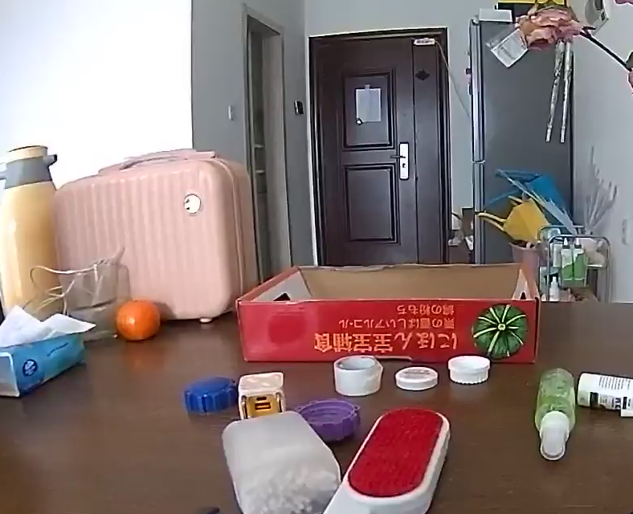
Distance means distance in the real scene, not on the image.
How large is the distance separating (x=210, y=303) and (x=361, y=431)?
1.468 feet

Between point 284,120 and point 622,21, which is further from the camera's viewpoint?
point 284,120

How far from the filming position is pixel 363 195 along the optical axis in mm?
5172

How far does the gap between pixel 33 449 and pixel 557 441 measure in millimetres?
450

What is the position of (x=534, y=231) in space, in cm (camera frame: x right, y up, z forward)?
(102.6, 14.1, 272.5)

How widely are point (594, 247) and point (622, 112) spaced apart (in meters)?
0.55

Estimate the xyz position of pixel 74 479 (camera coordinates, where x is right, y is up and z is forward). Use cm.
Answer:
(-19.9, -16.4, 42.5)

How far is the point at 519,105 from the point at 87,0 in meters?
2.56

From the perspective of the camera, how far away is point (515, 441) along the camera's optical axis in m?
0.42

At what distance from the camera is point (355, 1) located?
4.86 meters

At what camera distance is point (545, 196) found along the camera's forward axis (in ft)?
8.93

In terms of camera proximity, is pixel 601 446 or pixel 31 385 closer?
pixel 601 446

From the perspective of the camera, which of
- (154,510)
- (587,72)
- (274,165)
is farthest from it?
(274,165)

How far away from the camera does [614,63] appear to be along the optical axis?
2.03 meters

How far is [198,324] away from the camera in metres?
0.87

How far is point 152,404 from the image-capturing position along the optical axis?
0.57 metres

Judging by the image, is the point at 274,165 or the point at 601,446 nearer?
the point at 601,446

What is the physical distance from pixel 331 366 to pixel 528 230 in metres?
2.36

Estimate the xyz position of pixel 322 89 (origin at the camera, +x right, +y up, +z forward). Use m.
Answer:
(0.013, 1.469, 5.116)

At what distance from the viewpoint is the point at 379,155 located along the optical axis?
5.08m

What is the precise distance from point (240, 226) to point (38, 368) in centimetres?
37.1

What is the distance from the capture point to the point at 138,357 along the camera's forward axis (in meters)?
0.74

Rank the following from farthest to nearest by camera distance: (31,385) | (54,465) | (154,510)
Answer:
(31,385), (54,465), (154,510)
